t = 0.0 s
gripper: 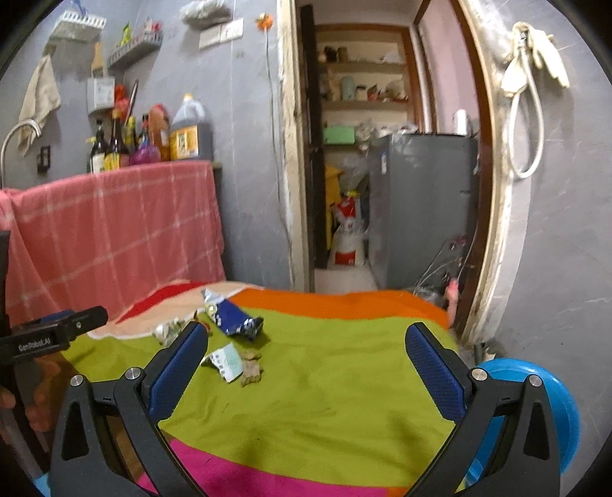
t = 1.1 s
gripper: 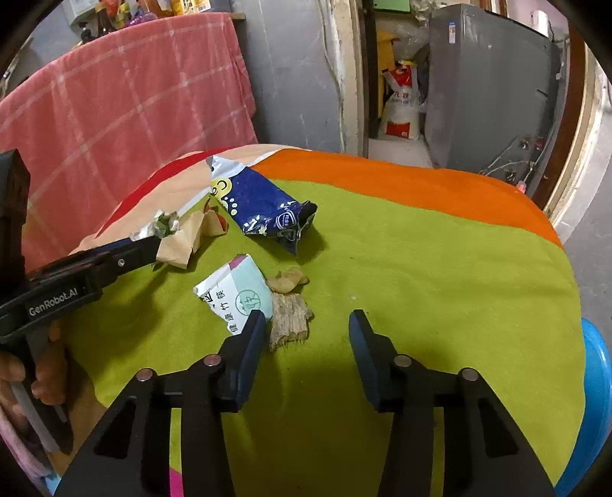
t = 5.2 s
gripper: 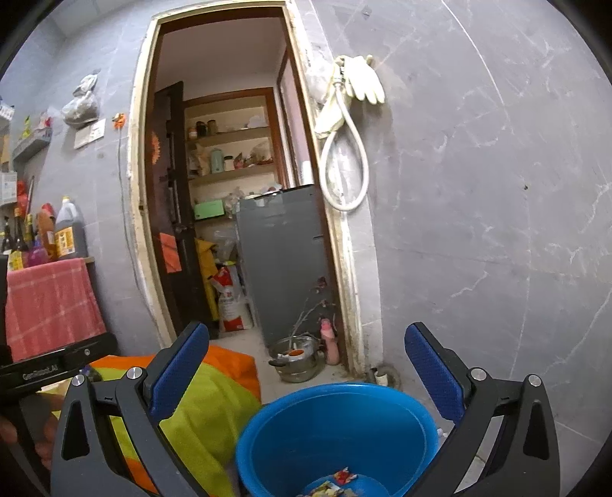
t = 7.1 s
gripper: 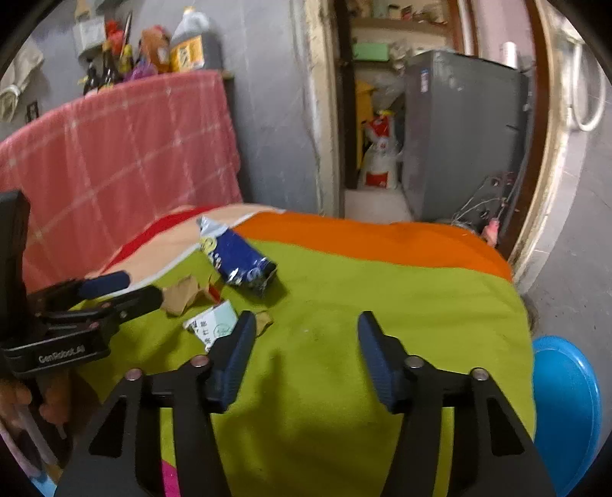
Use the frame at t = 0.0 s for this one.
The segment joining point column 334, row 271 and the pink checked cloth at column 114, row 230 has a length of 138.8 cm.
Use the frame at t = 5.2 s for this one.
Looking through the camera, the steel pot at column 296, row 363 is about 94.6 cm away.
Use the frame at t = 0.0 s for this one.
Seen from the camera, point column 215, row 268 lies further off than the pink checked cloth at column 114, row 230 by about 34.4 cm.
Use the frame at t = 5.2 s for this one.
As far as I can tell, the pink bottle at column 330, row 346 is 103.8 cm from the camera.
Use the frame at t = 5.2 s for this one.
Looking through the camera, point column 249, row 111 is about 194.3 cm away.
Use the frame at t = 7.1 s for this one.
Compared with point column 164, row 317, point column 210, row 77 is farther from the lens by 20.5 cm.
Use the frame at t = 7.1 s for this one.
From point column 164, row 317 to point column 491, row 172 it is 114.8 cm.
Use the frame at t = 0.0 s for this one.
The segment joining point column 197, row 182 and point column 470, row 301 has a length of 104.6 cm.
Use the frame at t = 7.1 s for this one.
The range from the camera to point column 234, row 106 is 52.8 cm.
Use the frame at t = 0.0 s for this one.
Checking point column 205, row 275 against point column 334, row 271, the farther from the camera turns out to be point column 334, row 271.
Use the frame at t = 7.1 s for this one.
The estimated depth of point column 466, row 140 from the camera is 69.0 cm.
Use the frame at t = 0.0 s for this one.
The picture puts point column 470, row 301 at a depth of 76.4 cm.
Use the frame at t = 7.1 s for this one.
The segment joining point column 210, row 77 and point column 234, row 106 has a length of 14.4 cm.
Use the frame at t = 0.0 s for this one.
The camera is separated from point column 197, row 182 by 55.2 cm.
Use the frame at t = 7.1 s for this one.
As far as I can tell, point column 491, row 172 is 72.1 cm from the camera.
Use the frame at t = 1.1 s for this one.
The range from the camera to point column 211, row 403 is 5.5 cm.
